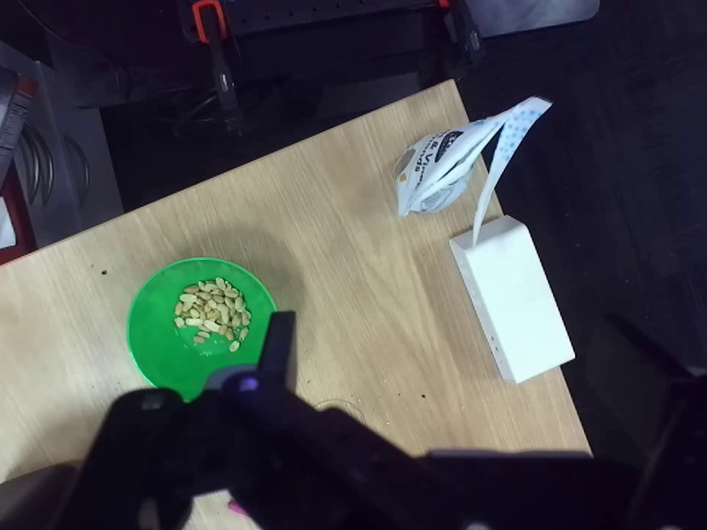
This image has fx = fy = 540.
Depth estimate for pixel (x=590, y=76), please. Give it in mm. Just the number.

1432

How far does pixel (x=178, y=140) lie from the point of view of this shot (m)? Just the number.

1.337

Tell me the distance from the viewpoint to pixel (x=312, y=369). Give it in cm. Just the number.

65.0

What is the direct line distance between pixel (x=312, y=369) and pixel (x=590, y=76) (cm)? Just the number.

120.4

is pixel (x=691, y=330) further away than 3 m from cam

No.

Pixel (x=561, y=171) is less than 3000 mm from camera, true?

Yes.

